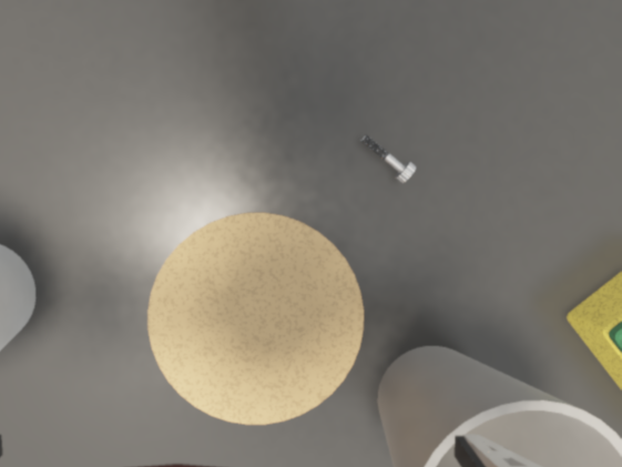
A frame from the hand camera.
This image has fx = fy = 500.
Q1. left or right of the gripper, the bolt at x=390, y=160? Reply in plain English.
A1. Compared with the jaws, the bolt at x=390, y=160 is off to the right.

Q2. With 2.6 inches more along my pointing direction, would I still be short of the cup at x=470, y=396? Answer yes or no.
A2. No.

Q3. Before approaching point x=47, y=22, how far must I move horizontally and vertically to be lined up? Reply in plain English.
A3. To aim the arm at point x=47, y=22, jog it 3.4 inches left and 5.1 inches up.

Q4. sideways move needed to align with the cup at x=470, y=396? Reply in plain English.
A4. The side-to-side move that centers the gripper on the cup at x=470, y=396 is 3.0 inches right.

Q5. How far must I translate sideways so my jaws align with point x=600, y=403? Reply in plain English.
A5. Measured sideways from the fingers, the position of point x=600, y=403 is 6.6 inches right.

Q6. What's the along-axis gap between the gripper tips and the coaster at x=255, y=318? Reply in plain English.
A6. Along the gripper's pointing direction, the coaster at x=255, y=318 lies ahead of the fingertips by 4.2 inches.

